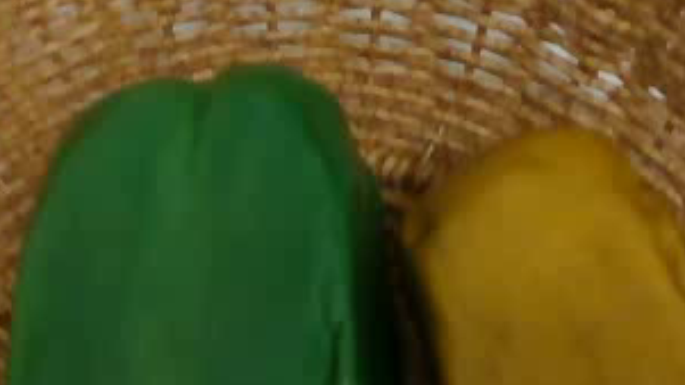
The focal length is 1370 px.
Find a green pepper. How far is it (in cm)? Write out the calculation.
Pixel: (194, 299)
Edges: (12, 324), (391, 292)
Span in the image = √((391 - 12)² + (324 - 292)²) = 380 px
Real span ≈ 6.6 cm
Distance = focal length × real span / span in the image = 1370 × 6.6 / 380 = 23.8 cm
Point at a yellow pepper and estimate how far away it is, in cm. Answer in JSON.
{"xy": [586, 365], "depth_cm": 23.1}
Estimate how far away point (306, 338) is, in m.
0.222
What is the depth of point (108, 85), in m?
0.283
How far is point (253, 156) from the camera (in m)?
0.234
